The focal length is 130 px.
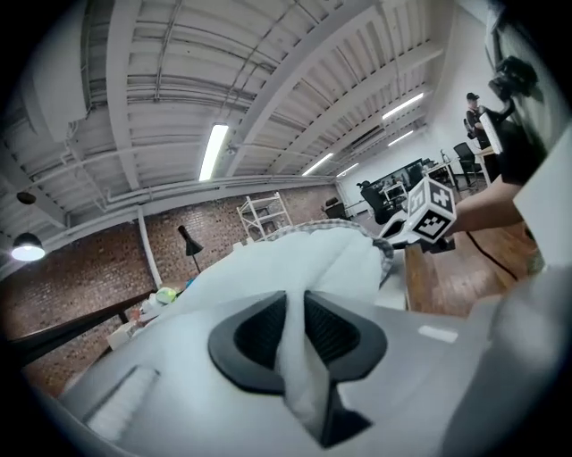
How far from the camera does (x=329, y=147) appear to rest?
4045 mm

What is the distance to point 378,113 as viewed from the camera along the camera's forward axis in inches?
110.09

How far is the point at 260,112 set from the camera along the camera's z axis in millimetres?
1616

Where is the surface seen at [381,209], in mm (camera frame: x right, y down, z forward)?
(1585, -272, 2079)

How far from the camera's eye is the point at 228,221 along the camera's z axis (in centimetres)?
304.9

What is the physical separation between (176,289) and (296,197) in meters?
4.507

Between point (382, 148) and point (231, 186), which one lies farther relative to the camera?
point (382, 148)

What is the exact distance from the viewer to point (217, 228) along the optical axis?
282.9 centimetres

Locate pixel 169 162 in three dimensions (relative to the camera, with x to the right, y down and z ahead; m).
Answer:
(-2.215, -1.149, 1.877)

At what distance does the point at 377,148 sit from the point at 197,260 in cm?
677.5

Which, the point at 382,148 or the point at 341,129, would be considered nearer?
the point at 341,129

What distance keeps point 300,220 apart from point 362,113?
373.7 cm

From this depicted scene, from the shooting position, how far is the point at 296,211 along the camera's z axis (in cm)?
459.1

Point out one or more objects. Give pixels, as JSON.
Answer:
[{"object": "white pillow cloth", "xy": [295, 268]}]

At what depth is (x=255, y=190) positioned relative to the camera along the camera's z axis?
3800 millimetres

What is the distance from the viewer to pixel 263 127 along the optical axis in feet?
7.510

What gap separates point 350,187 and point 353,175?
1.778ft

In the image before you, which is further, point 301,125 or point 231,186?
point 231,186
